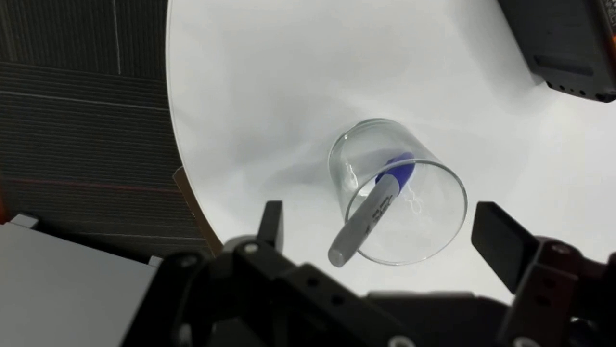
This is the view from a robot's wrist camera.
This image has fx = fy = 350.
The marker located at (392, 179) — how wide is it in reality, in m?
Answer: Approx. 0.016 m.
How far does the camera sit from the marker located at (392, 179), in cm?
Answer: Approx. 26.1 cm.
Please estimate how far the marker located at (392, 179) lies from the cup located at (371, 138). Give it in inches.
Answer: Approx. 1.8 in.
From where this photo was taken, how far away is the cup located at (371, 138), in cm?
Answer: Approx. 28.9 cm.
